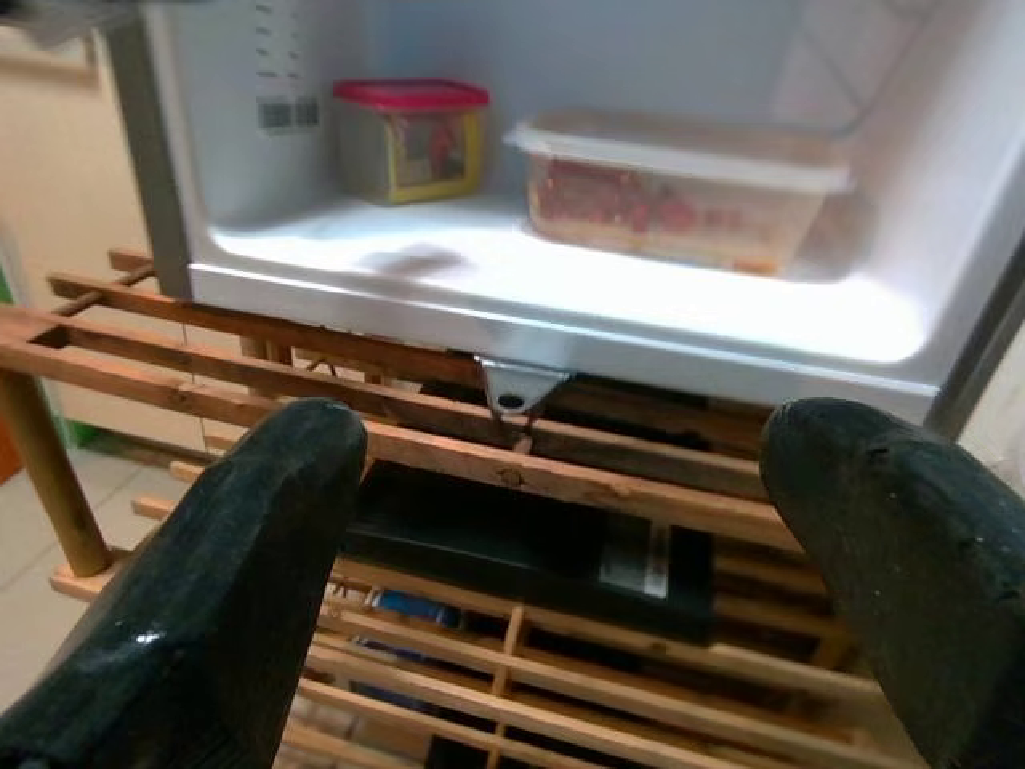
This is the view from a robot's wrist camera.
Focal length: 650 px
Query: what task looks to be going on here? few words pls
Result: Handling food containers in a fridge
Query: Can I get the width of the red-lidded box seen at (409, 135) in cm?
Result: 9.9
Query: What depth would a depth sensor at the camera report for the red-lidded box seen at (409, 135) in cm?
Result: 40.7
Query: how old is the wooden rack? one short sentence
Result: I can't tell the rack's age from a photo.
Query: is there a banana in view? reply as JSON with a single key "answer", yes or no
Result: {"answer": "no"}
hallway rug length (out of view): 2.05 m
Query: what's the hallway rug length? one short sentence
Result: The hallway rug is 2.05 m long.
